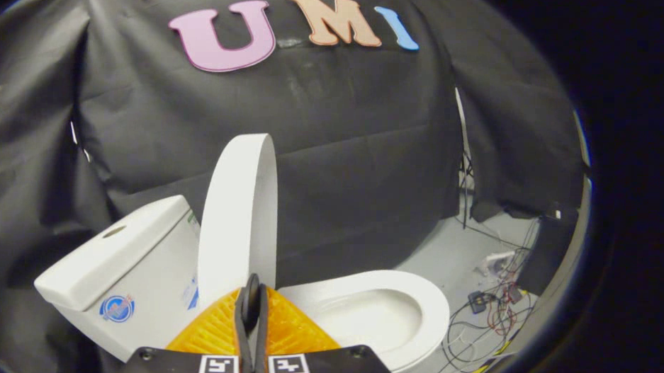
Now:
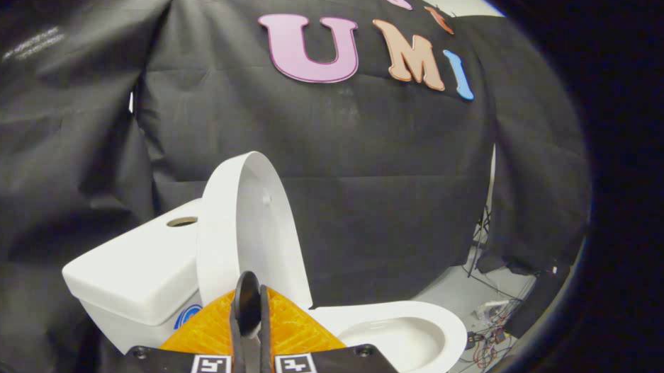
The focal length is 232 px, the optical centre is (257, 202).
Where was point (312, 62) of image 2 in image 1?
[228, 51]
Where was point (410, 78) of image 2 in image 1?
[337, 41]
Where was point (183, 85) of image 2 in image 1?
[114, 106]
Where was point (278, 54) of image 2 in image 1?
[193, 53]
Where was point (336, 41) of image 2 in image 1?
[249, 24]
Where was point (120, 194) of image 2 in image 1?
[80, 218]
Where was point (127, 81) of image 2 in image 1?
[61, 118]
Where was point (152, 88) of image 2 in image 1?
[88, 117]
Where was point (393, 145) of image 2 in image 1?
[334, 112]
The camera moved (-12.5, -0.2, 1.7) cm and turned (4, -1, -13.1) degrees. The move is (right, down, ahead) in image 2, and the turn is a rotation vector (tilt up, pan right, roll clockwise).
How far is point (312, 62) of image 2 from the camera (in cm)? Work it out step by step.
Match in image 1: (228, 51)
Lens distortion: too large to triangulate
Depth ≈ 54.3 cm
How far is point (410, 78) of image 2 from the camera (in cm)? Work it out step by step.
Match in image 1: (337, 41)
Lens distortion: too large to triangulate
Depth ≈ 54.2 cm
